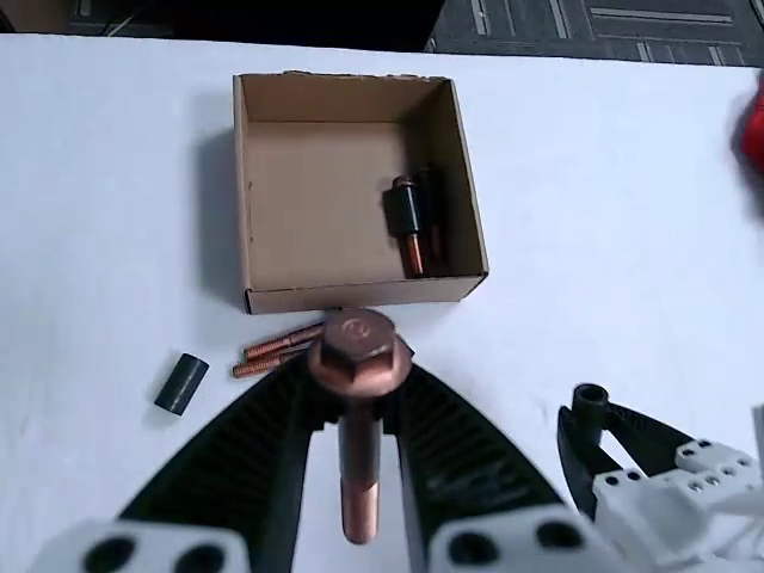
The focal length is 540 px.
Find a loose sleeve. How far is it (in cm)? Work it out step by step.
Pixel: (183, 384)
Edge pixels: (168, 377), (194, 391)
Size in pixels = √((194 - 168)² + (391 - 377)²) = 30 px
Actual size ≈ 1.9 cm
Distance from the camera = focal length × actual size / size in pixels = 540 × 1.9 / 30 = 34.2 cm
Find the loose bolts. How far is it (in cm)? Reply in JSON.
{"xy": [270, 347], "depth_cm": 35.3}
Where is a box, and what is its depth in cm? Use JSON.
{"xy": [359, 180], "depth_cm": 41.2}
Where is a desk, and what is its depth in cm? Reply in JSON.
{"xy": [621, 240], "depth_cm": 43.5}
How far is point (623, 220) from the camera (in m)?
0.44
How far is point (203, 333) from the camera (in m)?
0.35
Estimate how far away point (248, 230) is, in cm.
36.0
